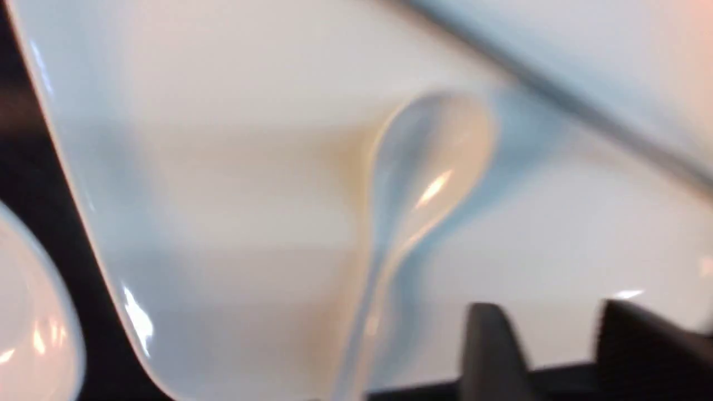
- Can you tell how far the surface at [453, 263] is from the camera?
A: 97 mm
B: 49 mm
C: 193 mm
- C
- Estimate depth: the surface at [133, 126].
A: 171 mm
B: 924 mm
C: 300 mm
D: 526 mm
- A
- Find the depth of the surface at [457, 245].
A: 108 mm
B: 191 mm
- B
- Judging from the image, how far is the surface at [195, 373] from the surface at [162, 79]?
A: 105 mm
B: 58 mm
- A
